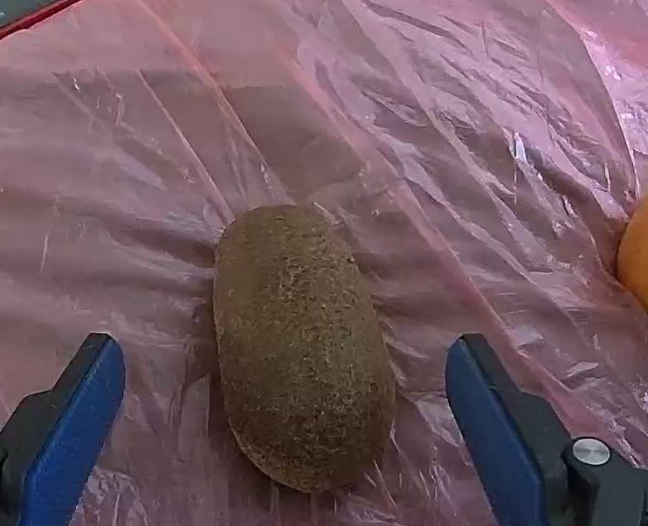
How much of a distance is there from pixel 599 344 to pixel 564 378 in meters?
0.020

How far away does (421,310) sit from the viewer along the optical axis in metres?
0.148

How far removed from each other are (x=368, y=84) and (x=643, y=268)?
0.117m

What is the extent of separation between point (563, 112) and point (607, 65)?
0.054 metres

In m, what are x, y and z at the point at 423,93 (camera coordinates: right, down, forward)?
(0.036, -0.060, 0.183)

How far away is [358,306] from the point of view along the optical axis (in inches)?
5.03

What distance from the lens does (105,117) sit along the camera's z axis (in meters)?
0.156

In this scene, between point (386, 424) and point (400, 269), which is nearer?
point (386, 424)

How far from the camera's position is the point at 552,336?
149mm

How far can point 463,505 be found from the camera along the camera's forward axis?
12.0 cm

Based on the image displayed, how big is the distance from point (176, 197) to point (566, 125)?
155 mm

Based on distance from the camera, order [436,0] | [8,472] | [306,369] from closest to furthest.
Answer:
[8,472], [306,369], [436,0]

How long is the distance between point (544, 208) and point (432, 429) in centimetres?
8.7

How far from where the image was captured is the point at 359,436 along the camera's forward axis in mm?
114

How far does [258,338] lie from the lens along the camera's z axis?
0.385 ft

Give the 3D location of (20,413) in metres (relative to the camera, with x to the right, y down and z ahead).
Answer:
(-0.051, 0.027, 0.079)

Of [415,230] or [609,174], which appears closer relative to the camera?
[415,230]

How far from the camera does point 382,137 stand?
0.551ft

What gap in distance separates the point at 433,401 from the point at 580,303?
0.061 m

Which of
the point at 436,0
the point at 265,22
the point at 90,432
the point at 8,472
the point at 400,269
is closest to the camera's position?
the point at 8,472

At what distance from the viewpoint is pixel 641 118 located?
213mm

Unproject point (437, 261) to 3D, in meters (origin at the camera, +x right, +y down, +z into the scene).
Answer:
(0.033, 0.000, 0.153)

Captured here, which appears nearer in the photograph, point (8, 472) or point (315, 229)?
point (8, 472)
